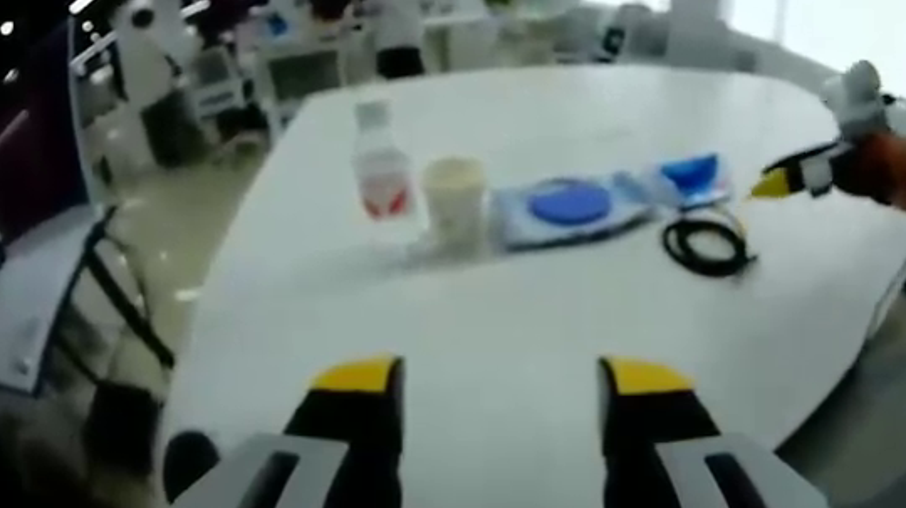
Edge to edge, the paper cup spans 0.057 m.
Along its longest axis, the paper cup measures 0.104 m.
The blue disc at pixel x=562, y=203 sits 0.440 m from the camera.
